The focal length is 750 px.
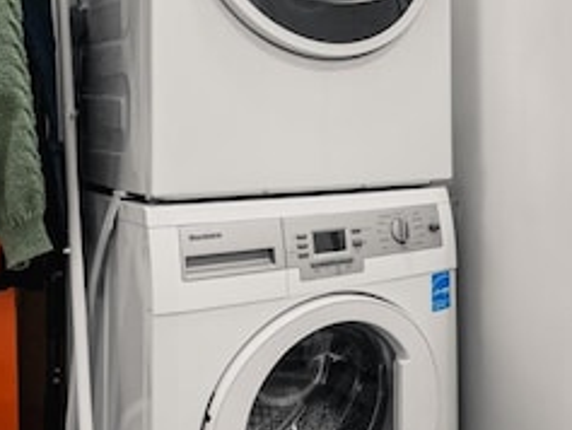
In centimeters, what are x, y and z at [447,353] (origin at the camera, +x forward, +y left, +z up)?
(153, -33, -28)

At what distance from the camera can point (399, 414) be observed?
1465 millimetres

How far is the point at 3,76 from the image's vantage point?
52.8 inches

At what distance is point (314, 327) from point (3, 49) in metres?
0.70

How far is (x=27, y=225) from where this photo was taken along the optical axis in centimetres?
138

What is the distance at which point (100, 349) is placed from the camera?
1.54 metres

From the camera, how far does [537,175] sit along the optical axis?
1448mm

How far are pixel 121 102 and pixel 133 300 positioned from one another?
342 millimetres

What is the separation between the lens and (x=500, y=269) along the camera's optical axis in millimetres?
1569

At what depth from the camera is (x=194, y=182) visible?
4.22 feet

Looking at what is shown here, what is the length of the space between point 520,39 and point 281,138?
1.78 feet

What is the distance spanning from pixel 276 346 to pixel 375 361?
0.95 feet

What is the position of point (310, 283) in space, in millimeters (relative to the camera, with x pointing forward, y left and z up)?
(1357, -50, -117)

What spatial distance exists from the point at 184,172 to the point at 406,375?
0.57 metres

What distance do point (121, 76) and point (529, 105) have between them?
774 millimetres

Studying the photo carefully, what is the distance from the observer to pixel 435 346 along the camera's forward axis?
151 cm

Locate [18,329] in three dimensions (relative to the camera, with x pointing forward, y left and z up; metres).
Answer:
(1.74, 0.53, -0.23)

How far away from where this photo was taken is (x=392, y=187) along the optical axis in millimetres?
1479
